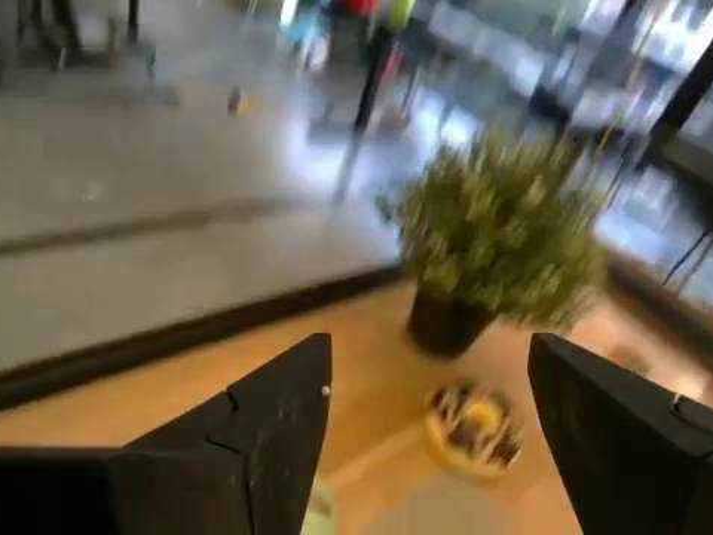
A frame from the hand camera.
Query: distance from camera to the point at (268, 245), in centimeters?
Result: That's 168.6 cm.
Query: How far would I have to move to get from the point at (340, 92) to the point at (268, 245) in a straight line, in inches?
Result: Somewhere around 68.2 in.
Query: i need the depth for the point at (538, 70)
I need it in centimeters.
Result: Approximately 262.1 cm.
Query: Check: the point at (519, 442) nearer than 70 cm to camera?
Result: yes
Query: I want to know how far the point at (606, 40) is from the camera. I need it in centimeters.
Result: Roughly 238.7 cm from the viewpoint.
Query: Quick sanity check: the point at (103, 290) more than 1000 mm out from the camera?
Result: yes
